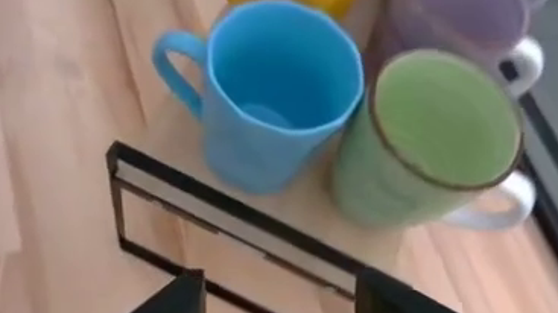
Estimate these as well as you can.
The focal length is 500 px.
The blue mug at (266, 70) is the goal: which vertical direction on screen gets the green mug at (431, 131) there?
A) down
B) up
B

The blue mug at (266, 70) is where the green mug at (431, 131) has to end up. Which way does it move, left or right?
A) right
B) left
B

Is the blue mug at (266, 70) too wide to go between the gripper's fingers at their full opening of 0.04 m?
A) No
B) Yes
B

